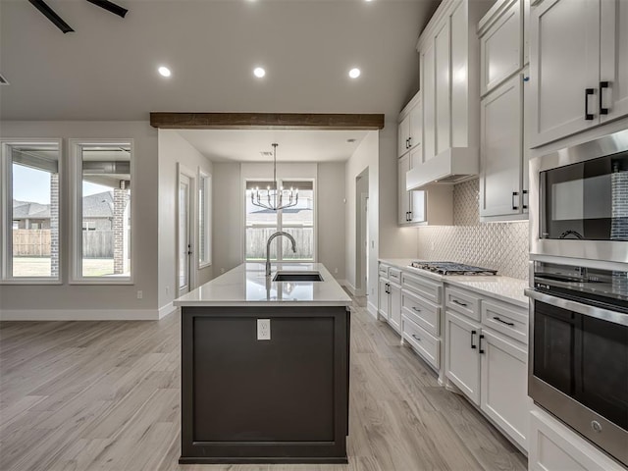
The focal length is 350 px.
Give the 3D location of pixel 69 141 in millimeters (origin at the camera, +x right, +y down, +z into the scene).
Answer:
(-3578, -1369, 5160)

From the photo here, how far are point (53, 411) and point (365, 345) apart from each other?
2.89 metres

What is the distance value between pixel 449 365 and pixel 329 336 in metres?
1.37

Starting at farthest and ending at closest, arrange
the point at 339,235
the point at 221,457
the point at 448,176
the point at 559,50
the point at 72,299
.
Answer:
1. the point at 339,235
2. the point at 72,299
3. the point at 448,176
4. the point at 221,457
5. the point at 559,50

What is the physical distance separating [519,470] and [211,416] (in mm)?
1724

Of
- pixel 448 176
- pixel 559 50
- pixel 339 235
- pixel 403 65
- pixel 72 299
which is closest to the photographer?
pixel 559 50

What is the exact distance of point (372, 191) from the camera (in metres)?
5.49

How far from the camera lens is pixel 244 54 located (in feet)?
13.6

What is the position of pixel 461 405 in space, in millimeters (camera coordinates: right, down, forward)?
(1110, 1280, 2654)

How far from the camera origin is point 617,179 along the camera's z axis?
1215mm

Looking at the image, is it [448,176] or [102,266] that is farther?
[102,266]

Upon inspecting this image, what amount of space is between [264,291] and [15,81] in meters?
4.80

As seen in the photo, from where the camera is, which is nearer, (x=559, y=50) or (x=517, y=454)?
(x=559, y=50)

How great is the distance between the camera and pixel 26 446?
7.13 feet

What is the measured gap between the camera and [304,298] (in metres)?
2.01

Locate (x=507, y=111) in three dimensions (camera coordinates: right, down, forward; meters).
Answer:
(1.30, -0.83, 2.37)

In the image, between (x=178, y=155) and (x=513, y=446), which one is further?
(x=178, y=155)

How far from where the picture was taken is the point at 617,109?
124cm

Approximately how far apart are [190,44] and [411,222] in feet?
11.0

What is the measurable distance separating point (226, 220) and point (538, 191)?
24.0 feet

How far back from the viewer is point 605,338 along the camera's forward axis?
127 cm

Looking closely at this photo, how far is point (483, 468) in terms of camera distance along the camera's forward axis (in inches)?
76.7

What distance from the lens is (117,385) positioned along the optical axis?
9.98ft
